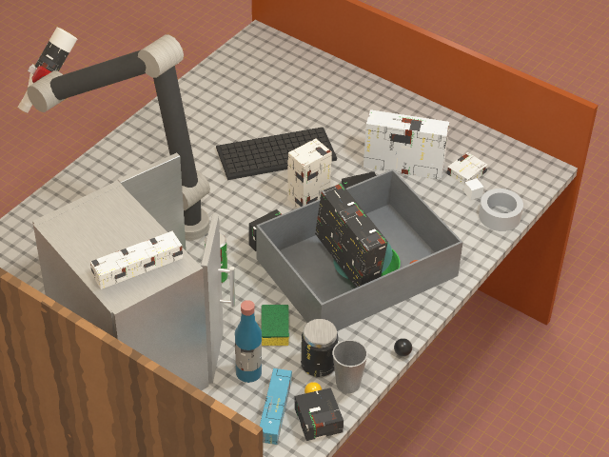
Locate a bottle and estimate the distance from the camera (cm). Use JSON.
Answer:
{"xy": [51, 58], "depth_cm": 347.8}

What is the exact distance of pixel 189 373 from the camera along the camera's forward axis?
9.863 ft

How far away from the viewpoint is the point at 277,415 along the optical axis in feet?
9.790

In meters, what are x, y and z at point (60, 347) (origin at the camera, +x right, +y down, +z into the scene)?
(-0.510, 0.248, 2.835)

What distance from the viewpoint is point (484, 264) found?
3.372 meters

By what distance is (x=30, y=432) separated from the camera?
3.202 m

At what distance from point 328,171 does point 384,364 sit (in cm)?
56.9

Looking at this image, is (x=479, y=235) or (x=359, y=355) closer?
(x=359, y=355)

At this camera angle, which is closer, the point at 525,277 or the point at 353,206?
the point at 353,206

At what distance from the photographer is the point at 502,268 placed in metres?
4.046

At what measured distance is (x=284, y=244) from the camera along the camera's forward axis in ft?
11.095

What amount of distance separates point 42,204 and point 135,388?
914 millimetres

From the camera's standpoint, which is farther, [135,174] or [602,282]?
[602,282]

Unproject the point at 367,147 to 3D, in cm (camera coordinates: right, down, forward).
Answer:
(16.6, -21.4, 356.0)

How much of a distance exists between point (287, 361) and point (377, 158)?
699 mm

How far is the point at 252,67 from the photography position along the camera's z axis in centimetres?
390.8

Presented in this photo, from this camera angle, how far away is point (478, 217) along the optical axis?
3.488 meters

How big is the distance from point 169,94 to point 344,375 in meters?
0.764

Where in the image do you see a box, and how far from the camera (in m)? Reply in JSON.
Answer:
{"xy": [319, 414], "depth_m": 2.978}
